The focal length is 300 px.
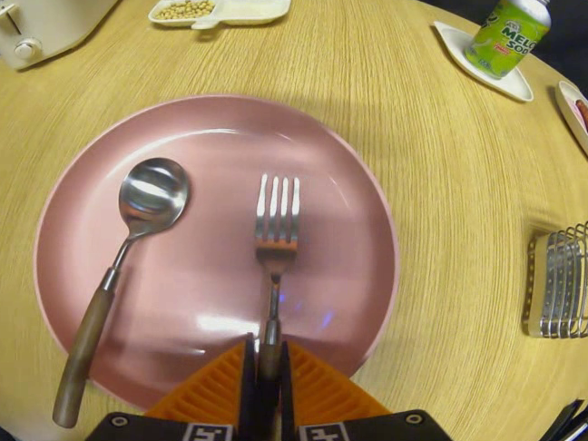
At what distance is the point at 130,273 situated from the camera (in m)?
0.155

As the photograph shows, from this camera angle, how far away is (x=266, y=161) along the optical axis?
0.186m

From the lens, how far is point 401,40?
10.85 inches

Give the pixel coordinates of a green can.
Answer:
(509, 34)

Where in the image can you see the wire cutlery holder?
(583, 278)

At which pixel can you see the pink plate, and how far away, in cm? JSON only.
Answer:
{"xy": [151, 306], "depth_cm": 15.1}

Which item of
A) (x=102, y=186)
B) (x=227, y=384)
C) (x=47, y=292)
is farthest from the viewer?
(x=102, y=186)

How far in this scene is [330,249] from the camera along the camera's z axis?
0.173 metres

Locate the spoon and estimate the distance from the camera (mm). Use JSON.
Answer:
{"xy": [153, 196], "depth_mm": 163}

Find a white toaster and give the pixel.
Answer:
[47,7]

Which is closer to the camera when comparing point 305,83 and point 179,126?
point 179,126

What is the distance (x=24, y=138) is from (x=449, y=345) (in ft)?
1.341

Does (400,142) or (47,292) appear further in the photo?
(400,142)

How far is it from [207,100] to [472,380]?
0.297 m

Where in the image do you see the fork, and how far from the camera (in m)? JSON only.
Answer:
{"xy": [275, 229], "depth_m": 0.167}

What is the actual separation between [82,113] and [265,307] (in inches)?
9.32

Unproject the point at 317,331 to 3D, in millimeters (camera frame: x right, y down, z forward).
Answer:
(14, 71, 156)

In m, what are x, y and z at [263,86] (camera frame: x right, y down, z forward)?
(-0.023, -0.127, 0.223)

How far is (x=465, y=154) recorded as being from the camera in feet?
0.736

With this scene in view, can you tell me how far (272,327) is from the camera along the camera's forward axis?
0.479 feet

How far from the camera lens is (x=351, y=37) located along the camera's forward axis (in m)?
0.263

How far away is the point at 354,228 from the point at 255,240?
0.058 metres

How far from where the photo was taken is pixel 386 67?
0.250 meters
